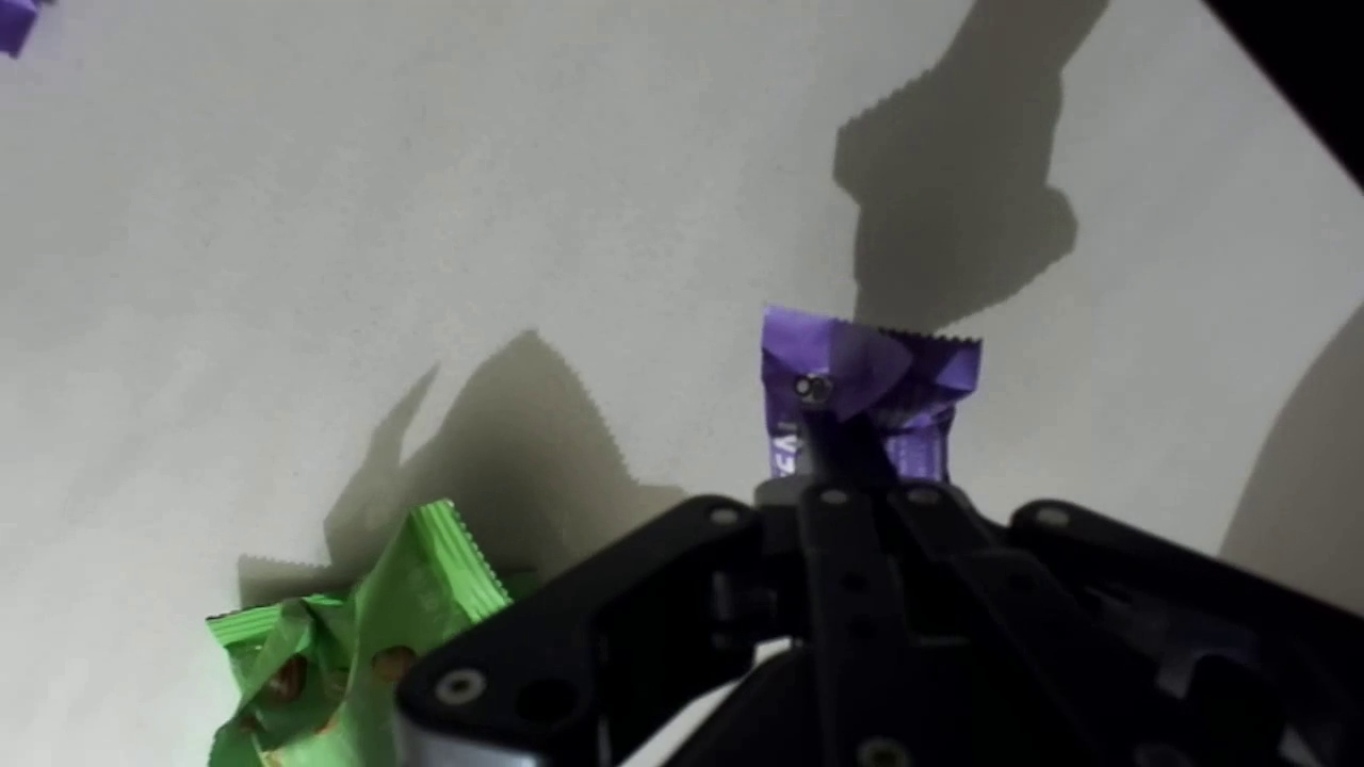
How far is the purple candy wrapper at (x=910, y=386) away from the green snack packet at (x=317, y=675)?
0.162 m
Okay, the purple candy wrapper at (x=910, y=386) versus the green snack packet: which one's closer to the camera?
the purple candy wrapper
